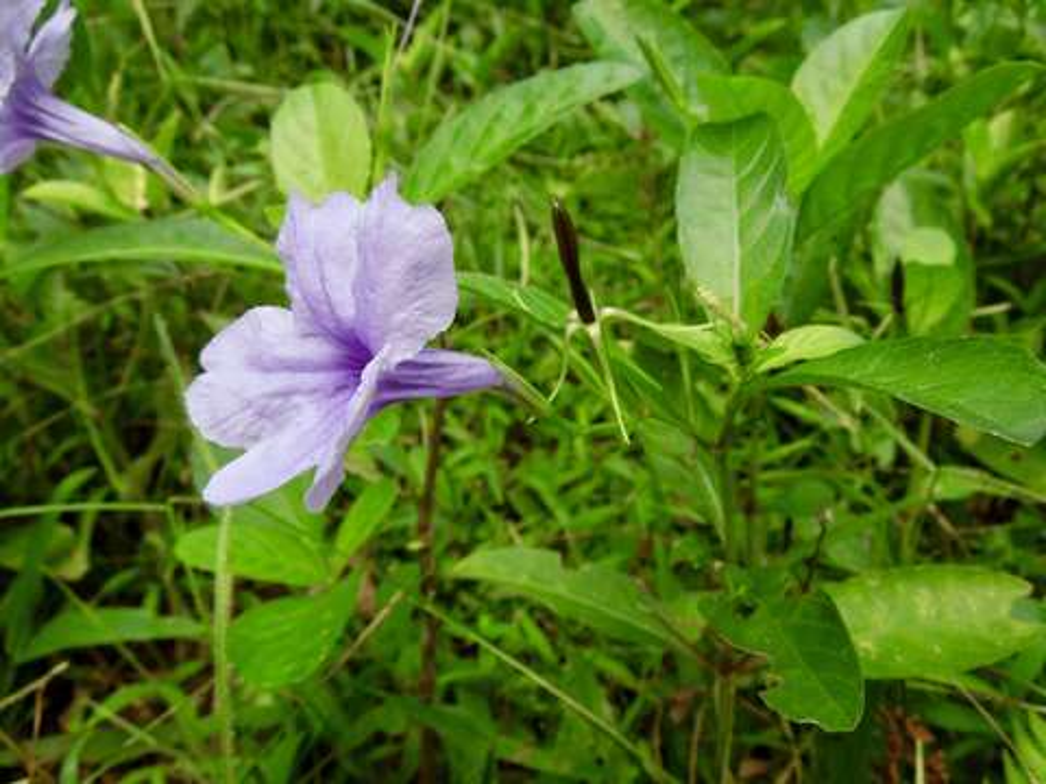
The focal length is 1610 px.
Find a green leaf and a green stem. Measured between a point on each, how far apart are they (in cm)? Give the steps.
Green leaf: at (506, 125), depth ≈ 30.8 cm
Green stem: at (728, 473), depth ≈ 28.9 cm
Difference in the image plane ≈ 7.7 cm
Depth difference = 30.8 - 28.9 = 1.9 cm
Total distance = √(difference in the image plane² + depth difference²) = √(7.7² + 1.9²) = 7.9 cm
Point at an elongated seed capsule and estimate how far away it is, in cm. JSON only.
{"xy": [572, 260], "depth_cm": 24.2}
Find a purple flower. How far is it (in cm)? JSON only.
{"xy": [334, 343], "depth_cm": 25.9}
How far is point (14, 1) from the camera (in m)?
0.30
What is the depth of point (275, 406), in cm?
25.8
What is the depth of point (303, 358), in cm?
26.1
